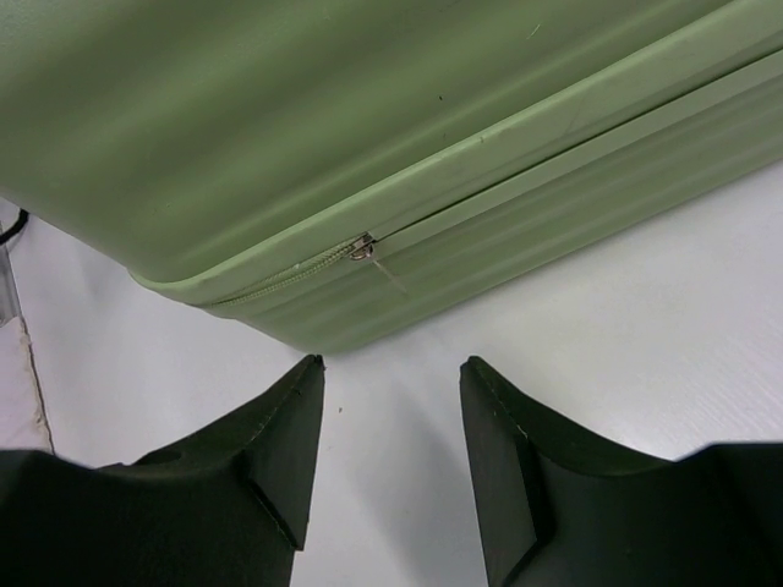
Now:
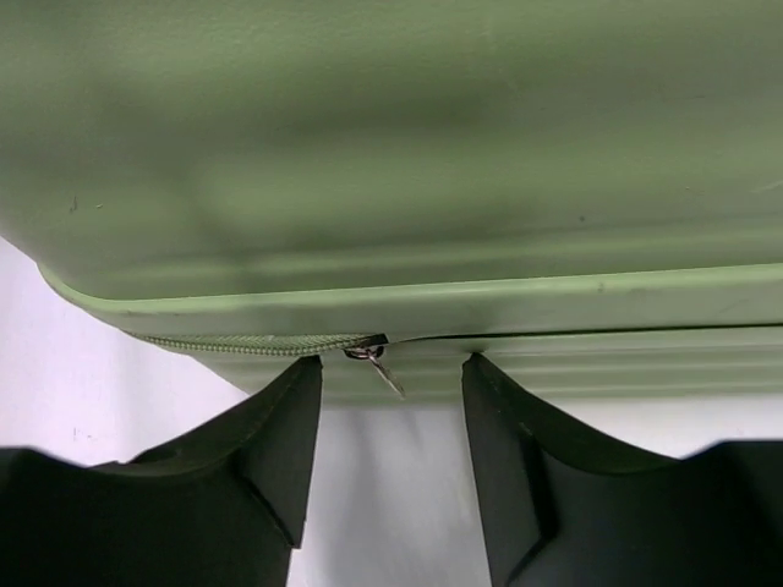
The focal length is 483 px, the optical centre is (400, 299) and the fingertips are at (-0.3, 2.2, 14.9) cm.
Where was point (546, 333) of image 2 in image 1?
[476, 192]
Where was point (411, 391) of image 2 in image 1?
[422, 296]
